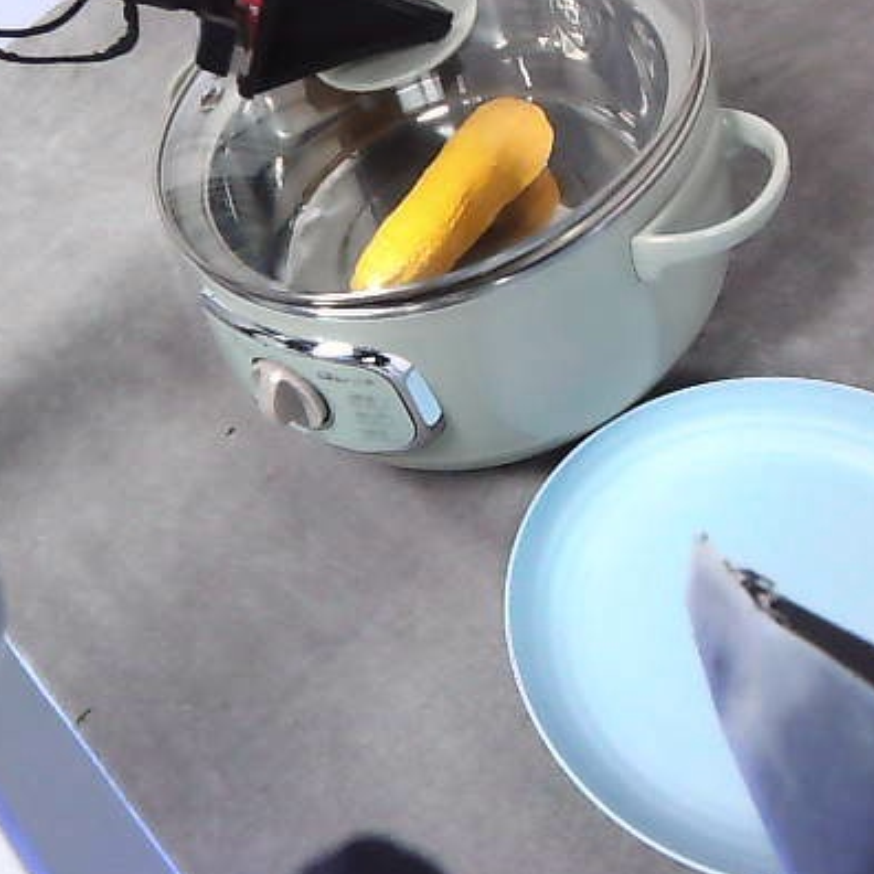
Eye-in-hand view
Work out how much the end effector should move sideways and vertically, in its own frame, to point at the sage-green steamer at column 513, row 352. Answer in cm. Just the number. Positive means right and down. (6.1, 5.1)
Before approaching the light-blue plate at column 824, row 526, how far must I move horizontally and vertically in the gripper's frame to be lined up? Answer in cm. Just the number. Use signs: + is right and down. (18.8, 12.3)
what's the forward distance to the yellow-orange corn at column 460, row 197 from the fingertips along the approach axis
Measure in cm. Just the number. 34.6
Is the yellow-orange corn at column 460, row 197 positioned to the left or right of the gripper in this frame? right
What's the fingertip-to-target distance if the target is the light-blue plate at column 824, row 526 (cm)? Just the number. 32.7
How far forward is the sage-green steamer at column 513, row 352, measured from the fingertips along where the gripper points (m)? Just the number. 0.246
